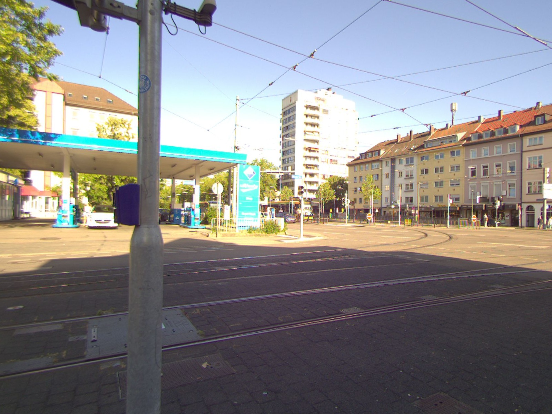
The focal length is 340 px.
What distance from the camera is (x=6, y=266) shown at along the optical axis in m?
8.18

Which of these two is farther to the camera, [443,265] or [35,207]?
[35,207]

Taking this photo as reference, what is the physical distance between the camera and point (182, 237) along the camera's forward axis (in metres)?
16.2

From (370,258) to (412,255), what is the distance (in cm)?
190

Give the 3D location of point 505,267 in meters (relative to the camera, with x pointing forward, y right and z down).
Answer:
(8.28, 5.81, 1.48)

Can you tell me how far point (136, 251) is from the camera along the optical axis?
11.5m

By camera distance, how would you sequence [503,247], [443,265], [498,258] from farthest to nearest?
[503,247]
[498,258]
[443,265]

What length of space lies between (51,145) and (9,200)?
63.7 ft

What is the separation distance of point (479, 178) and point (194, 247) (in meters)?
60.8

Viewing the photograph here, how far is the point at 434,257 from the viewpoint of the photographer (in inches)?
389

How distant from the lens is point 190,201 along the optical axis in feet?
90.5

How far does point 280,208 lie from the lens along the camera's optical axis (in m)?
56.0

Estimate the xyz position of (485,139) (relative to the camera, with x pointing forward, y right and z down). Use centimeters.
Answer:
(5742, 3668, -1138)

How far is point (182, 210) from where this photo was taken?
91.1ft

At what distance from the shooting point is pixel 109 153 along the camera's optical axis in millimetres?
23012

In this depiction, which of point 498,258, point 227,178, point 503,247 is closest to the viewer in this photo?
point 498,258

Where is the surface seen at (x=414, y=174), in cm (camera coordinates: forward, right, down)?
(7130, 2972, -677)

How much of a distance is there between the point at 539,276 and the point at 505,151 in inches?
2305

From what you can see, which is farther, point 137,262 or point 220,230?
point 220,230

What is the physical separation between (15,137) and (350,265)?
19.2 meters

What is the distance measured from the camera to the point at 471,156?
2363 inches

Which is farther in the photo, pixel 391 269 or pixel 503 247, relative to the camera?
pixel 503 247

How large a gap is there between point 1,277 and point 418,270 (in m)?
8.54
